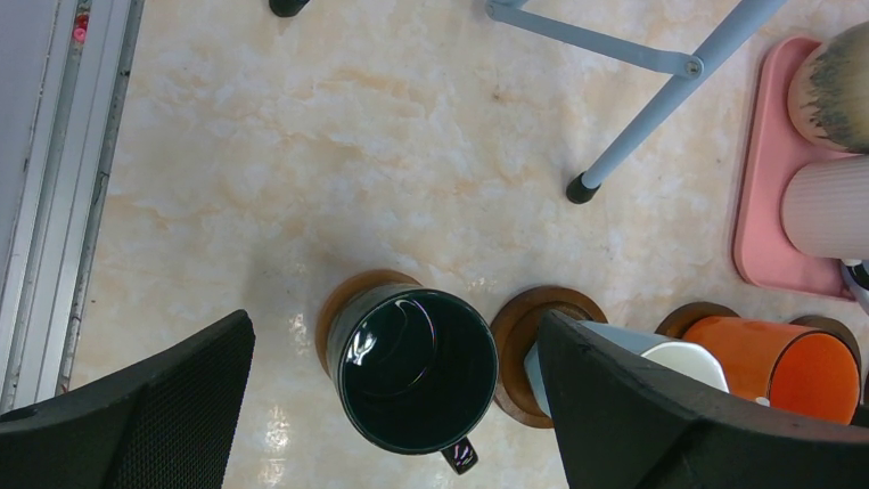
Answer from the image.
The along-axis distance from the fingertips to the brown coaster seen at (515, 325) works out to 11.6 cm.
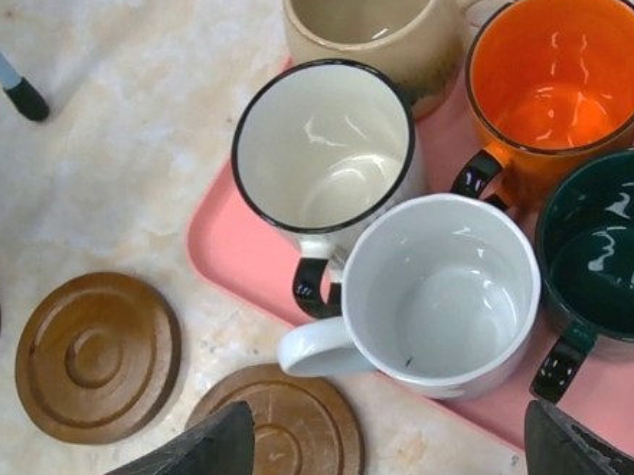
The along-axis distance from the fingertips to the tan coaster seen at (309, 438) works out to 10.1 cm.
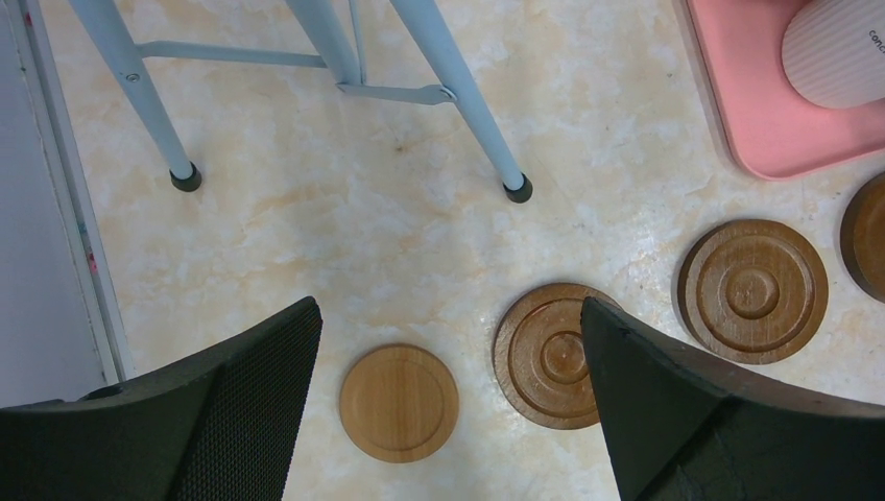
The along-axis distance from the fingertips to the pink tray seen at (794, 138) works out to 20.6 cm.
